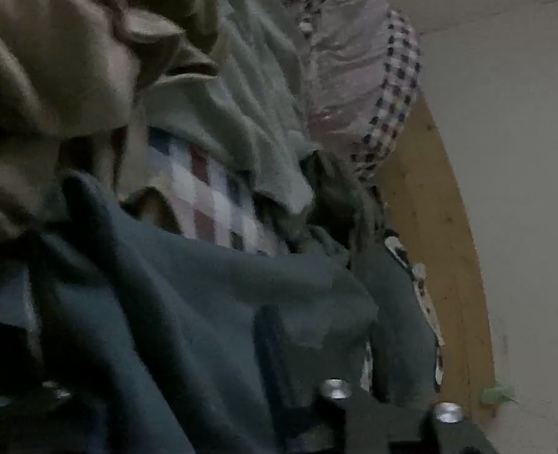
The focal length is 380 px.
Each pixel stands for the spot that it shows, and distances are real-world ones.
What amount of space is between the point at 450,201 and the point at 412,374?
0.667 meters

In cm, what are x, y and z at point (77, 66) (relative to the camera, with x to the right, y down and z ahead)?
(-4.9, -4.1, 8.1)

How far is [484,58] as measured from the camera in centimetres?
136.0

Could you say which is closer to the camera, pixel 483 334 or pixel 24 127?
pixel 24 127

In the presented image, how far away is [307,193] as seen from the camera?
0.429 metres

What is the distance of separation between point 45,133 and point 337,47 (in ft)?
2.786

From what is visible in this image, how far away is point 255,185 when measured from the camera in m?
0.339

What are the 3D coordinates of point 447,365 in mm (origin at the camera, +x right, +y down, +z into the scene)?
(566, 440, 1106)

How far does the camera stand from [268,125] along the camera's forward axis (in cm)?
36.4

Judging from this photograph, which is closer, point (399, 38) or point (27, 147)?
point (27, 147)

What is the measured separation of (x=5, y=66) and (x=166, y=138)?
17.4 centimetres

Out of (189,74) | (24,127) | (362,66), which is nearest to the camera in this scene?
(24,127)

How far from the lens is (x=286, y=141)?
41.5cm

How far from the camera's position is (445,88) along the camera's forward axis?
139.1 cm

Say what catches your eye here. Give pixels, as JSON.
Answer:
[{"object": "blue-teal garment", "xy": [201, 284]}]

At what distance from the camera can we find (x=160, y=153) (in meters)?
0.217

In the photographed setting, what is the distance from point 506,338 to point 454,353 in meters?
0.208

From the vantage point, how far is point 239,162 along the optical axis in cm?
31.3
